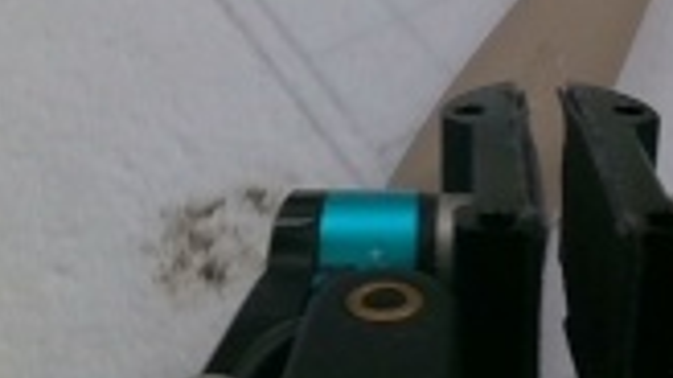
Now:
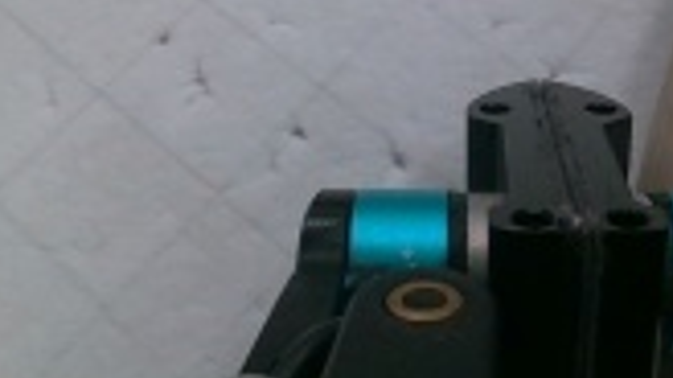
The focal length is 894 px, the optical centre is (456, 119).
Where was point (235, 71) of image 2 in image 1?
out of view
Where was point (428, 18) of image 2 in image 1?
out of view
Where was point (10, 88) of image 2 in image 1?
out of view
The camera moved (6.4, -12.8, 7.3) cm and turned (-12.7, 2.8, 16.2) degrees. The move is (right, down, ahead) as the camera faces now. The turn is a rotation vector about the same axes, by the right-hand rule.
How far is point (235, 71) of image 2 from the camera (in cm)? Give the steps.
Match in image 1: out of view, so can't triangulate
Estimated depth ≈ 12.6 cm
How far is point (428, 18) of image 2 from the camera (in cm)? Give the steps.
Match in image 1: out of view, so can't triangulate
Estimated depth ≈ 13.0 cm
